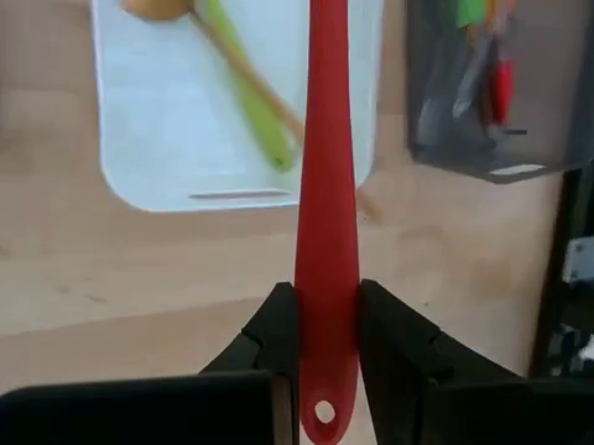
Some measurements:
How far away from the viewer does the spatula @ (323, 235) sit, in mm? No need to be exact.
Roughly 99 mm

Need depth of pixel (339, 168) from the camera. (Unit: mm) No need to be exact.
Roughly 102 mm

What's the camera's distance to the green utensil @ (244, 80), in mm? No need to be exact.
Roughly 262 mm

What's the length of the vector from the green utensil @ (244, 80) to the spatula @ (323, 235), in mm? No need to be exact.
Roughly 193 mm

